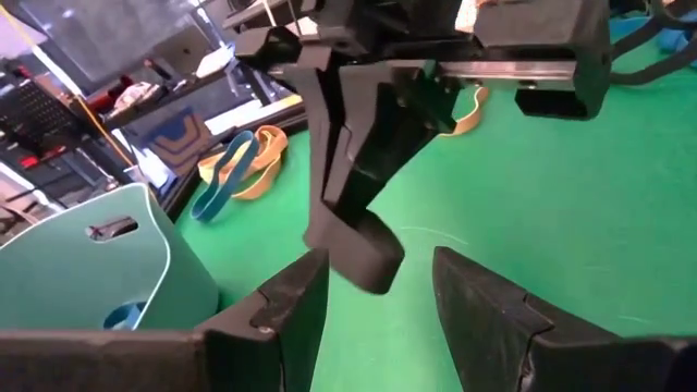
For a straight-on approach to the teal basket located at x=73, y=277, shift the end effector 28.2 cm left and 13.2 cm down.
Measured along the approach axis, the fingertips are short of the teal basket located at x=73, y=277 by 19.6 cm.
